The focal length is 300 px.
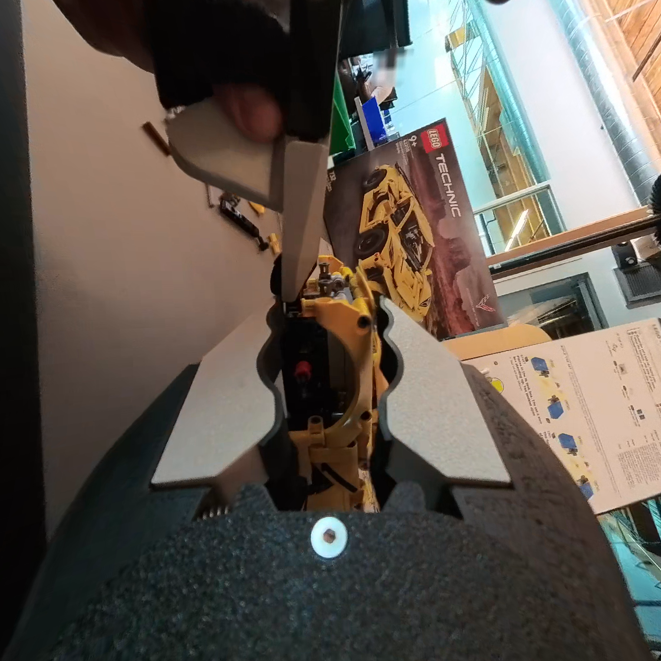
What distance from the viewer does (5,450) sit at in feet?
0.34

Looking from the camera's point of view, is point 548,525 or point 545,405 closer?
point 548,525

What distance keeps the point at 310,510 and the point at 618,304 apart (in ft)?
14.17

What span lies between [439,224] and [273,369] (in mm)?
534

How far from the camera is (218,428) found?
0.241 ft

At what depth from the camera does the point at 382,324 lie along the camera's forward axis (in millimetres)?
121

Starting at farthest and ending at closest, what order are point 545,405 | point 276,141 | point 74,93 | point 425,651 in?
point 545,405 → point 74,93 → point 276,141 → point 425,651

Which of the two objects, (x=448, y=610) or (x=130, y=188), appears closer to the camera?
(x=448, y=610)

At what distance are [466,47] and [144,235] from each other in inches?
236.71

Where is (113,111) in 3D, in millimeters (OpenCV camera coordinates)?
(-146, -149, 205)

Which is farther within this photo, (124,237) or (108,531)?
(124,237)

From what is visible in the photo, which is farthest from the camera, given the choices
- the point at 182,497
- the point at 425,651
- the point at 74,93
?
the point at 74,93

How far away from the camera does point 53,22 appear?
0.18 metres

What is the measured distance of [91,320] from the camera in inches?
6.14

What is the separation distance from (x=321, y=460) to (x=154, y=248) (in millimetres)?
177

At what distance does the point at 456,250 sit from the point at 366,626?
57.6 centimetres

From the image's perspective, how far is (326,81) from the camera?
94mm

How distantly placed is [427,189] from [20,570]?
625 millimetres

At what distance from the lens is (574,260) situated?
10.823ft

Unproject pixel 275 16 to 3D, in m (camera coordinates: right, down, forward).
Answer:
(-0.017, -0.099, 0.094)

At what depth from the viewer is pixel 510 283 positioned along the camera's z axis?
11.519 feet

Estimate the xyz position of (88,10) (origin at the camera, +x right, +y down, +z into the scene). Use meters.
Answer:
(-0.088, -0.118, 0.111)

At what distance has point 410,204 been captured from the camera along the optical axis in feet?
1.82
